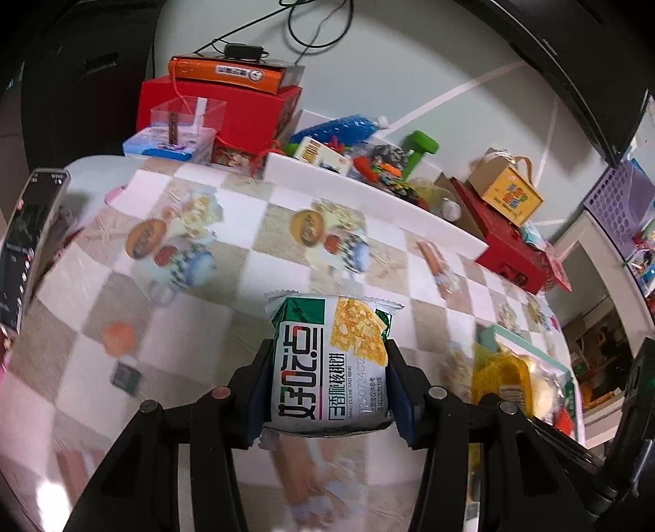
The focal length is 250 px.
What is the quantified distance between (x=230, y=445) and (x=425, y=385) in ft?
0.225

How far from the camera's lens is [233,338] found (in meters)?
0.184

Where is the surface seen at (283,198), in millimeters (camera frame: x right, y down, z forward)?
(-51, -98, 282)

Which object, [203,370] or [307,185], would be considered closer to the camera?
[203,370]

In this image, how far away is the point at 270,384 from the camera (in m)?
0.094

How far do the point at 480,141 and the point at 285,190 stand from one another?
582 millimetres

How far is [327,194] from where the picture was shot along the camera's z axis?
342mm

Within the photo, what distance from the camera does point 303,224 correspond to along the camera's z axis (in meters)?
0.275

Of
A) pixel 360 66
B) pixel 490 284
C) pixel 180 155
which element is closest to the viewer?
pixel 180 155

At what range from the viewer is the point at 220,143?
1.258ft

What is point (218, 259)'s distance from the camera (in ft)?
0.720

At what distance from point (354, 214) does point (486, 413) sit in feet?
0.953

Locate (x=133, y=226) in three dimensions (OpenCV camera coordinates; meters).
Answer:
(-0.195, -0.055, 0.195)

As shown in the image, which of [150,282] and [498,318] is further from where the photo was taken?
[498,318]

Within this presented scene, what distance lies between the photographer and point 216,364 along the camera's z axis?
0.545 feet

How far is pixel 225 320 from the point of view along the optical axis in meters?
0.190

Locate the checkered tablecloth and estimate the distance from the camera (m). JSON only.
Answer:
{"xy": [197, 287], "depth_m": 0.196}

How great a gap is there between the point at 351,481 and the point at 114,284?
251 mm
